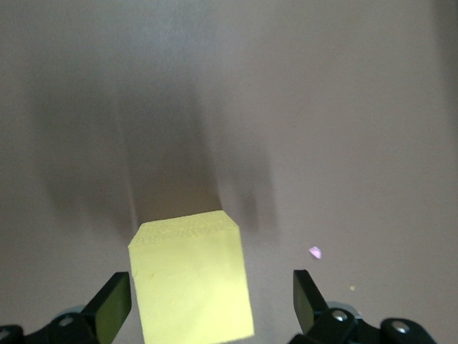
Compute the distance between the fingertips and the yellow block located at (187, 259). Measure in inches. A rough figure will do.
1 inch
